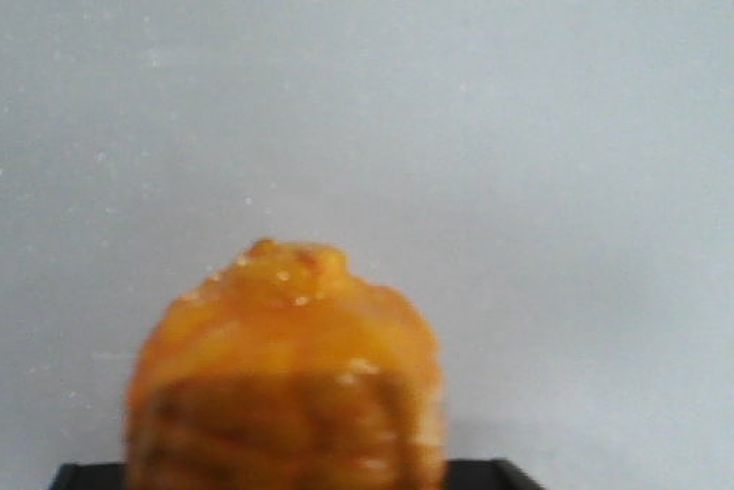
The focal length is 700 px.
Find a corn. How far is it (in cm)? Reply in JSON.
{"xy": [284, 427], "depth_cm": 8.3}
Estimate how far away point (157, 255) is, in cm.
11.4
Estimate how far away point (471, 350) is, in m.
0.12
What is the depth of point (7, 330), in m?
0.12
